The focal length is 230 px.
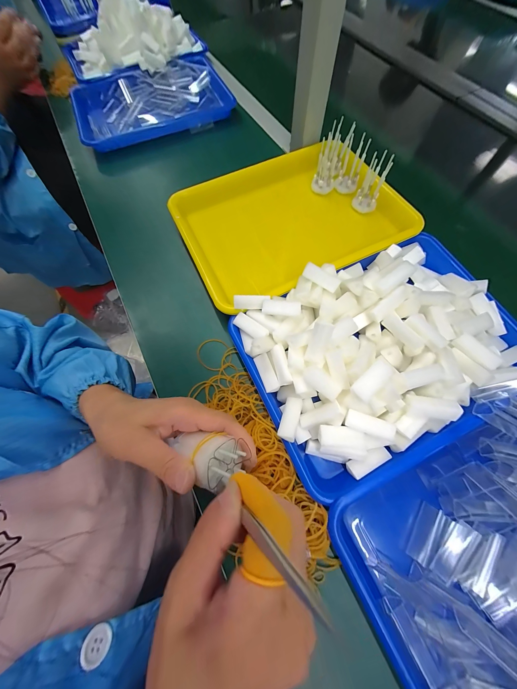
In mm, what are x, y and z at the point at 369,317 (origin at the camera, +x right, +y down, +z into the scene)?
(135, -33, 280)

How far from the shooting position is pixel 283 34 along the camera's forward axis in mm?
897

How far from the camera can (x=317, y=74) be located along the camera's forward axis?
337 mm

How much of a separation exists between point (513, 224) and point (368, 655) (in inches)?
78.70

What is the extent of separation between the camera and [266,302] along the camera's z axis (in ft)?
0.91

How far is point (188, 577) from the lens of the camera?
0.11 metres

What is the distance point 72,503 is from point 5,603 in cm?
5.6

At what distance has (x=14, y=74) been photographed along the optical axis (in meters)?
0.58

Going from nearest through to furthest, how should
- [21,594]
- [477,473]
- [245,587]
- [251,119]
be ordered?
1. [245,587]
2. [21,594]
3. [477,473]
4. [251,119]

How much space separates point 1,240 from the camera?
705 mm

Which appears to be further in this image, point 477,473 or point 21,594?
point 477,473

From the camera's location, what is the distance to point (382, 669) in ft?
0.82

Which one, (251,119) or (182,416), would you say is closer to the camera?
(182,416)

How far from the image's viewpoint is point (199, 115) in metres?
0.49

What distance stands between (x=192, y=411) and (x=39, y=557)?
0.14 metres

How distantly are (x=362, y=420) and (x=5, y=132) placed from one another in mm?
1007

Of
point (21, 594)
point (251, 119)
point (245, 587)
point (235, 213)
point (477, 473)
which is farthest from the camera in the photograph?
point (251, 119)

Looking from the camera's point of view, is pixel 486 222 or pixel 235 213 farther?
pixel 486 222

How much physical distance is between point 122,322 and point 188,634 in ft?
4.14

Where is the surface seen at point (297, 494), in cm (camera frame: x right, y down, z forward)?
(4.0, 15.4, 23.5)

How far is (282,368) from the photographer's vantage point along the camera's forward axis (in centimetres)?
26.0

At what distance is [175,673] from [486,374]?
33.9 cm

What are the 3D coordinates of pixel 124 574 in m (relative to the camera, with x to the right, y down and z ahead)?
(-0.121, 0.206, 0.205)
